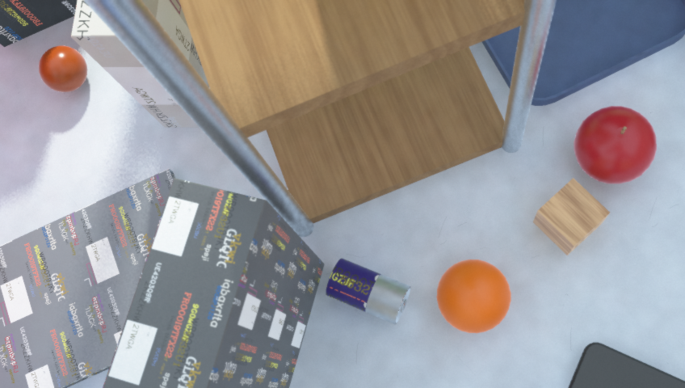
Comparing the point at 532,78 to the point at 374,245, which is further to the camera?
the point at 374,245

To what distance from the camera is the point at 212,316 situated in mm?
431

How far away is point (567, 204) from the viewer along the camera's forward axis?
1.932 ft

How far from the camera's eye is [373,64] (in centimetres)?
43.1

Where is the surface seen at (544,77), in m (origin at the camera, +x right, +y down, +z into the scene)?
(0.174, -0.101, 0.657)

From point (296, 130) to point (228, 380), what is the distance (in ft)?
0.88

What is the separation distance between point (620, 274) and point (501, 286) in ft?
0.36

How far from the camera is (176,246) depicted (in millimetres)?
446

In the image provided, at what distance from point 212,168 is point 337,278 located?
0.16m

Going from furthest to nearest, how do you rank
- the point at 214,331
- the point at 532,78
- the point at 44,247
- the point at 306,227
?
the point at 44,247 → the point at 306,227 → the point at 532,78 → the point at 214,331

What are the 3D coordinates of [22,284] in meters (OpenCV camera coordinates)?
(-0.280, 0.079, 0.666)

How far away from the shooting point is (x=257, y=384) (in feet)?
1.71

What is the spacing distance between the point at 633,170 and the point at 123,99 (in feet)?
1.49

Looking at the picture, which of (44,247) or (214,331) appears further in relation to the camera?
(44,247)

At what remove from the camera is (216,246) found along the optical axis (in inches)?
17.41

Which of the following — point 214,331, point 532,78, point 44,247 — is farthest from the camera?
point 44,247

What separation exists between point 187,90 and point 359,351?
1.077 ft

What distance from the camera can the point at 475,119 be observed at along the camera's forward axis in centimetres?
64.2

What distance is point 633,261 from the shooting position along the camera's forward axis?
1.993ft

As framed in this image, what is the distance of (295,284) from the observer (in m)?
0.56

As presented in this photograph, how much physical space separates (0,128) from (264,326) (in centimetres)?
38.1

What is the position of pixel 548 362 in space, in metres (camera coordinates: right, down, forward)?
(0.162, 0.132, 0.596)
